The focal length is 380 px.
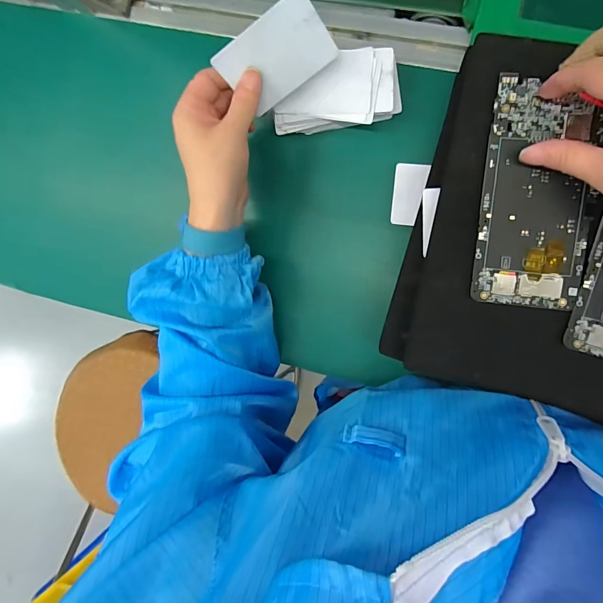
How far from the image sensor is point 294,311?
0.382m

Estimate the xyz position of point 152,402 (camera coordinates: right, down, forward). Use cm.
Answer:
(-12.4, 8.3, 35.9)

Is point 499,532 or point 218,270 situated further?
point 218,270

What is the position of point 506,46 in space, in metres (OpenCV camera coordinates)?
(0.139, -0.174, 0.228)

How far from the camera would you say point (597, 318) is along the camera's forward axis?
24.3 cm

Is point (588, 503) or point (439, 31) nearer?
point (588, 503)

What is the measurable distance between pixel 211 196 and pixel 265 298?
0.359 feet

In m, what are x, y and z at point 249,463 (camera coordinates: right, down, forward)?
(-0.034, 0.110, 0.287)

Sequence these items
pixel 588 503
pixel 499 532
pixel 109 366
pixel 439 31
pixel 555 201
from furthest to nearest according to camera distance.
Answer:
pixel 109 366 → pixel 439 31 → pixel 555 201 → pixel 588 503 → pixel 499 532

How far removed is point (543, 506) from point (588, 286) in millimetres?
143

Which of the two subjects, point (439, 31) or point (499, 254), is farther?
point (439, 31)

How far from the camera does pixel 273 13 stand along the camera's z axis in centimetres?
26.4

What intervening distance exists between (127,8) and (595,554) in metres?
0.563

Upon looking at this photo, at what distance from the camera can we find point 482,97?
0.238m

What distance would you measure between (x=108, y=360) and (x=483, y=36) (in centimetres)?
75.8

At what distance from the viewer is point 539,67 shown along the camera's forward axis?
0.222 m

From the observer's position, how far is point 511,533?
16.9cm

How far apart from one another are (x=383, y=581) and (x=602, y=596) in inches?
4.11

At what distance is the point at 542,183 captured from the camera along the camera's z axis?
9.32 inches

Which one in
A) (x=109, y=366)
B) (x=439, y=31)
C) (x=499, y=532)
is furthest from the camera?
(x=109, y=366)

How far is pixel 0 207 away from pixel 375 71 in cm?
75.8

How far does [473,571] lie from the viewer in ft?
0.525

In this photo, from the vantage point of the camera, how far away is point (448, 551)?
16.5 centimetres
